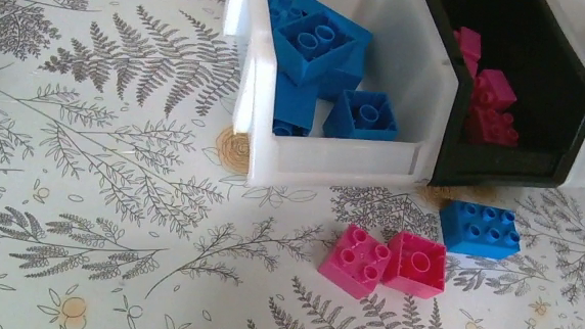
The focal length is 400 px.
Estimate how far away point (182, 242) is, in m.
0.228
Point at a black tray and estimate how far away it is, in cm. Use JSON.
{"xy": [491, 167], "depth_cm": 27.3}
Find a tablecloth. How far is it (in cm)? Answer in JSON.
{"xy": [113, 233], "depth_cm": 21.9}
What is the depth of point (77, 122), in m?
0.240
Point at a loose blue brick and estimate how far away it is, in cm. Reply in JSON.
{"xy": [479, 228], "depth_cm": 26.5}
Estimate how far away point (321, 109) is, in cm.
29.6
